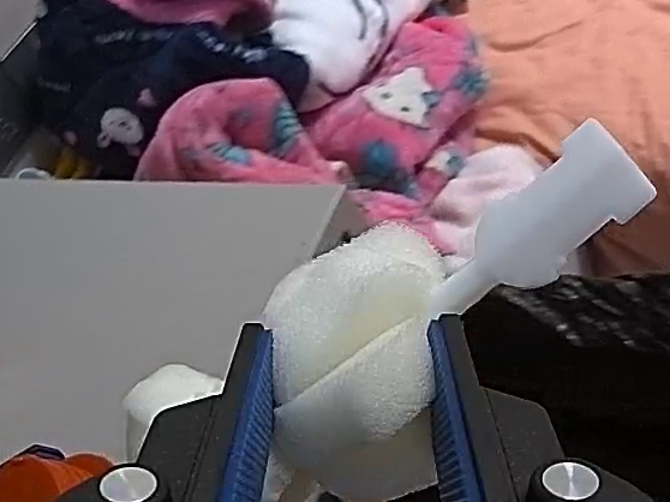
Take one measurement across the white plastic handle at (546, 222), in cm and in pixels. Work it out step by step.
Physical size: about 4.2 cm
Edges: (434, 318), (627, 154)
Apparent size = sqrt((627 - 434)^2 + (318 - 154)^2) = 253 px
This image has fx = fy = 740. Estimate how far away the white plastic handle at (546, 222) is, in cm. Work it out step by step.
Distance = focal length * physical size / apparent size = 740 * 4.2 / 253 = 12.3 cm
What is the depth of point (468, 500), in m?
0.076
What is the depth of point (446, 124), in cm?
73.6
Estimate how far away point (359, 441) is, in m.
0.109
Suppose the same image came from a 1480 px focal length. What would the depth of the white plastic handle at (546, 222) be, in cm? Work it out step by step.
Distance = focal length * physical size / apparent size = 1480 * 4.2 / 253 = 24.6 cm
